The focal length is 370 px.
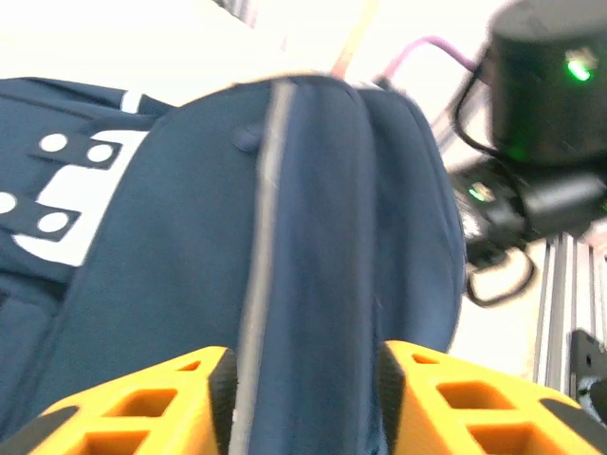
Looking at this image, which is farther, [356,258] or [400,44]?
[400,44]

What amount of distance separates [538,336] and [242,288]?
1.346 feet

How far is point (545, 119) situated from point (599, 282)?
0.54 m

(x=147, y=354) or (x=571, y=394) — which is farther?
(x=571, y=394)

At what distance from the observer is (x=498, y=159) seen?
192mm

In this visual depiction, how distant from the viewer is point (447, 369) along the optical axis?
0.07 meters

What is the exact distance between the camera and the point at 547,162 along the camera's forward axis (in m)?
0.17

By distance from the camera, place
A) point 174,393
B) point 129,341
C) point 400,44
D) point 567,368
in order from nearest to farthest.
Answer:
point 174,393
point 129,341
point 567,368
point 400,44

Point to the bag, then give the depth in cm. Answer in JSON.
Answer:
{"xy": [313, 236], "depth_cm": 17.4}

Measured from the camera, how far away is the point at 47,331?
0.637 ft

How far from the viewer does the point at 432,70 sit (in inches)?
22.78

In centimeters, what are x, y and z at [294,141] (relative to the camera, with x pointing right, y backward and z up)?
(-0.3, -19.7, 4.4)

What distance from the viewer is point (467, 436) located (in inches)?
2.11

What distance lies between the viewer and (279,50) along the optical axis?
0.61 metres

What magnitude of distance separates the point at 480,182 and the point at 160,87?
1.318ft

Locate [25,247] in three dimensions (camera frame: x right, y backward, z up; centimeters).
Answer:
(-16.1, -21.4, -1.3)

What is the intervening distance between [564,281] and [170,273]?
55.3cm

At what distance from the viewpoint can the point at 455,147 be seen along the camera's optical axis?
62.5 cm
